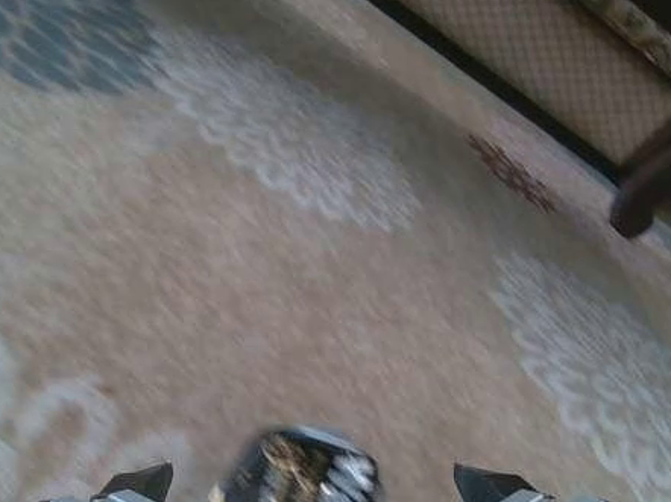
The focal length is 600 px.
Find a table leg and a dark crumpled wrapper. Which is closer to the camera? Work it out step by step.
Table leg: at (665, 176), depth ~ 114.3 cm
Dark crumpled wrapper: at (296, 469), depth ~ 26.0 cm
Compare the depths: 26.0 < 114.3
Answer: dark crumpled wrapper
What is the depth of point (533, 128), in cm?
149.5
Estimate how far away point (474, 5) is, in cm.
137.8
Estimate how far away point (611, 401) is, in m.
0.60
